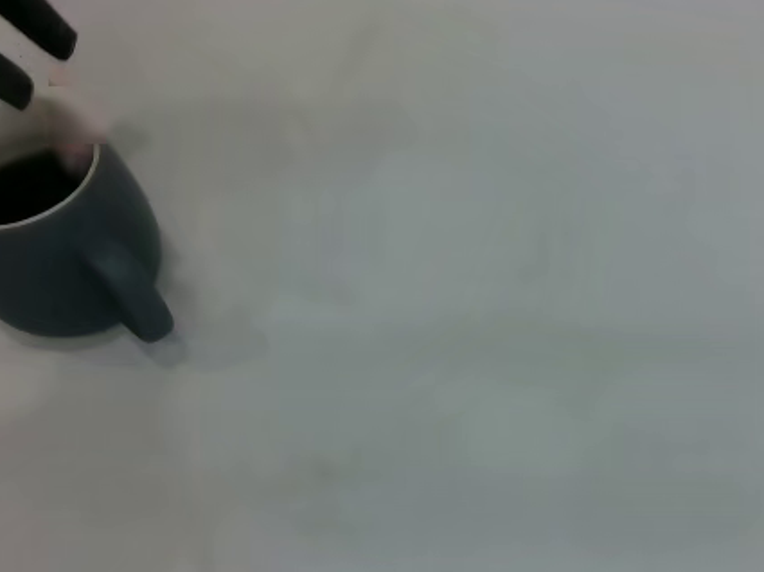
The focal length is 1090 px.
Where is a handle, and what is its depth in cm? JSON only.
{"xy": [146, 317], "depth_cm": 53.3}
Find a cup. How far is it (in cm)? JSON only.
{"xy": [51, 236], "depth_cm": 49.2}
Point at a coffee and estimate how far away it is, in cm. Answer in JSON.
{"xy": [35, 182], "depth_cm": 53.2}
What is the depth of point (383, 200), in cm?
60.2
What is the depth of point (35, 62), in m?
0.651
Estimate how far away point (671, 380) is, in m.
0.546
